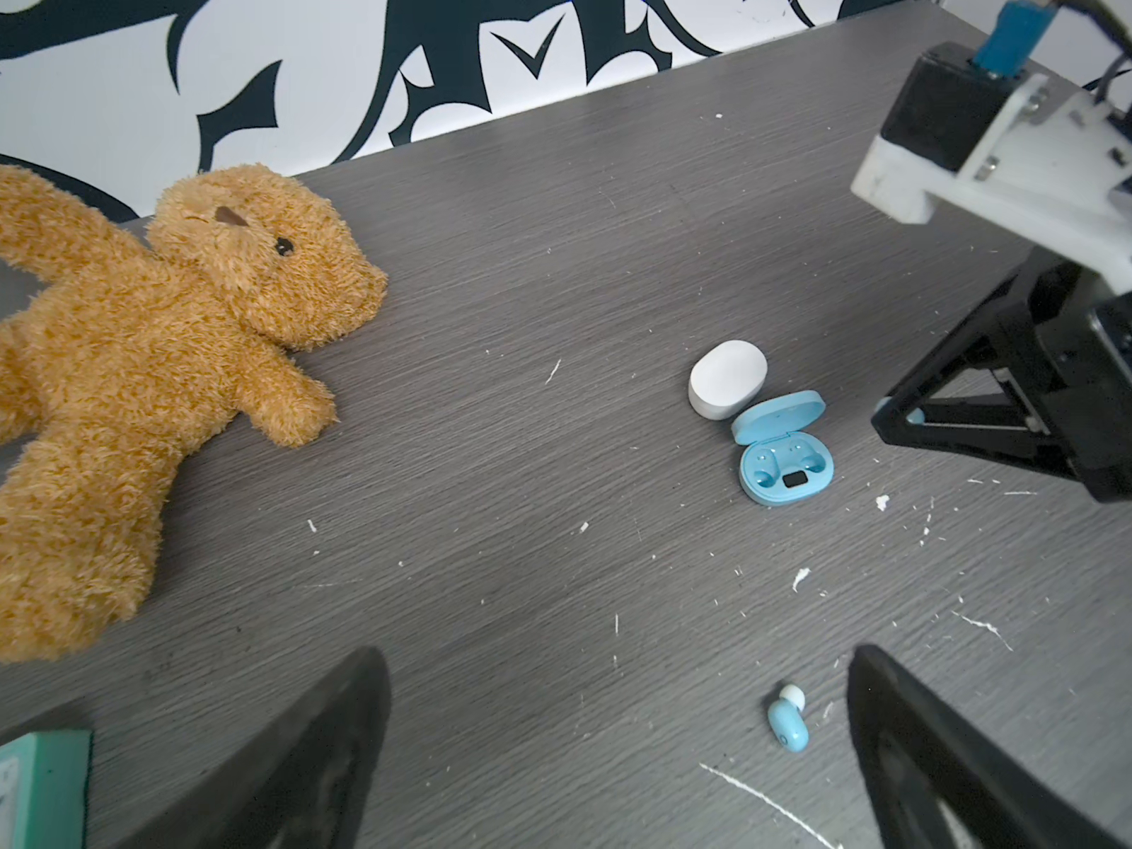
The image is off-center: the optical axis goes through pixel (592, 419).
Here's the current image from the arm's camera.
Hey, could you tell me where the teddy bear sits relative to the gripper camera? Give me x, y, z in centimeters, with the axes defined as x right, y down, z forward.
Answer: (-28.9, -2.6, 28.7)
